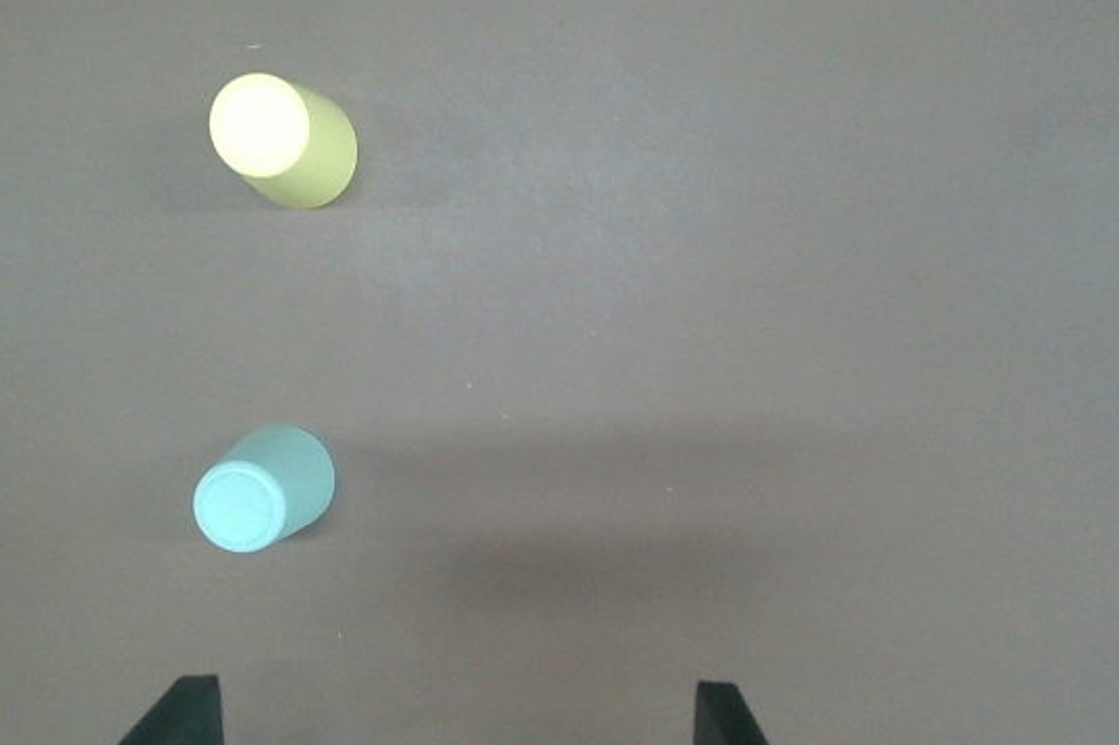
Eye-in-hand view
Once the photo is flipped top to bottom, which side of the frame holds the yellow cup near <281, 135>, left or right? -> left
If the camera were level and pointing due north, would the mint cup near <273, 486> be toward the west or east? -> west
